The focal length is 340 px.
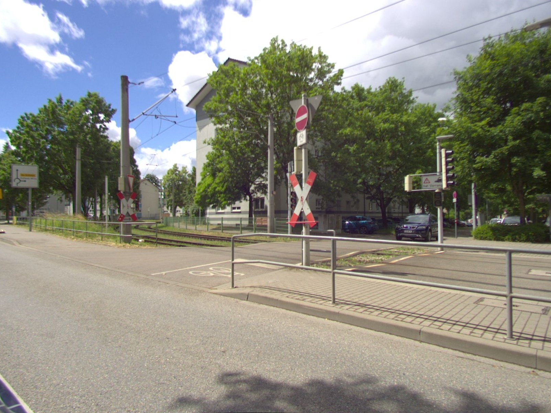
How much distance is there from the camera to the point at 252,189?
34917mm

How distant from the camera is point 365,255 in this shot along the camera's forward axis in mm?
11480

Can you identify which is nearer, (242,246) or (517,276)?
(517,276)

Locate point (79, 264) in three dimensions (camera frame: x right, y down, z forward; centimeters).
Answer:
(-555, 159, 945)

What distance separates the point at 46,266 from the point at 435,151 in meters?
31.1

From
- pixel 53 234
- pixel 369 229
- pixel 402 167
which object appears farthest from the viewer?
pixel 402 167

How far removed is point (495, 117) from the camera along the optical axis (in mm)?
18488

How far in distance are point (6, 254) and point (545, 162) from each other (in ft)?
76.6

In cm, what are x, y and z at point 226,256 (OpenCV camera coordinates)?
(-154, 151, 1065)

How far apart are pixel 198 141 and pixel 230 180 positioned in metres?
16.9

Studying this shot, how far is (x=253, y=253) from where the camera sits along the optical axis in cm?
1152

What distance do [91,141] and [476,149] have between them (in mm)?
36578

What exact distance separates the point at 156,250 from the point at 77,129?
3071 cm

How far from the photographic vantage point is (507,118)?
17.7 m

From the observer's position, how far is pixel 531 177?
17.4 meters

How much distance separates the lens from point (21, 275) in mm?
7781

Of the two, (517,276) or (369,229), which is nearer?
(517,276)

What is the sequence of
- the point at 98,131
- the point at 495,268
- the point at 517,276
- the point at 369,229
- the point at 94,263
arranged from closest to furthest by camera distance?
the point at 517,276 < the point at 495,268 < the point at 94,263 < the point at 369,229 < the point at 98,131

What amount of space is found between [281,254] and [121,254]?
528 cm

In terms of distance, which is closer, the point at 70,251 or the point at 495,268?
the point at 495,268

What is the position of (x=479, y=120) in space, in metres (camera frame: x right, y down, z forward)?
(10.83, -4.43, 18.82)

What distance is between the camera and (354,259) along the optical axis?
34.9 ft

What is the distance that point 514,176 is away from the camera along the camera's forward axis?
764 inches
